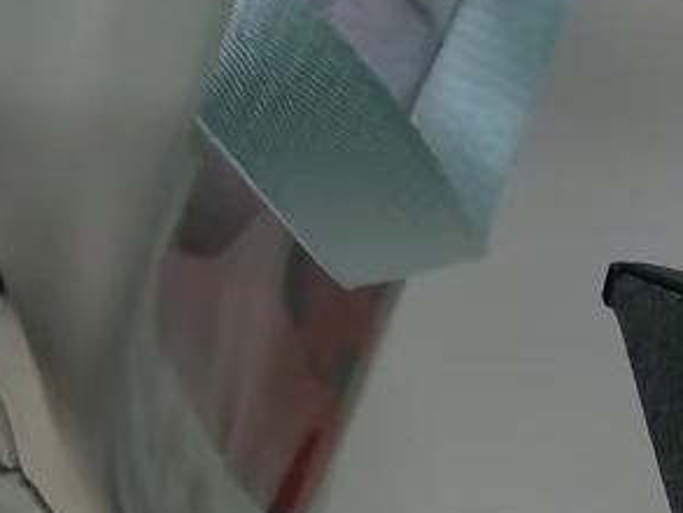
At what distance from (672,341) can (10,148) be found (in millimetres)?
70

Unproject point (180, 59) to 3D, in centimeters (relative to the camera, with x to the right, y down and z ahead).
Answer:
(-1.6, -1.9, 8.7)

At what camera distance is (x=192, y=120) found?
89mm

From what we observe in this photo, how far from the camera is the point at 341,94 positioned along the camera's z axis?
0.382ft

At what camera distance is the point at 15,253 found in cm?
9.4

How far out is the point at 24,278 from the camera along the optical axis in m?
0.095

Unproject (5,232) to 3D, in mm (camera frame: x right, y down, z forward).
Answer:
(-35, -3, 94)

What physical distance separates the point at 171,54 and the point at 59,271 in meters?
0.026

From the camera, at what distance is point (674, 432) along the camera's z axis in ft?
0.317

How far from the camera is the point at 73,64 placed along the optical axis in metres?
0.086

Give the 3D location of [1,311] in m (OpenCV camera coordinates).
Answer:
(-0.037, 0.006, 0.098)

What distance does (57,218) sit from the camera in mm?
92

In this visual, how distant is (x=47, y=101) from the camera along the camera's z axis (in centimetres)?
8.7

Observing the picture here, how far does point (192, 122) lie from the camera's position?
90 mm
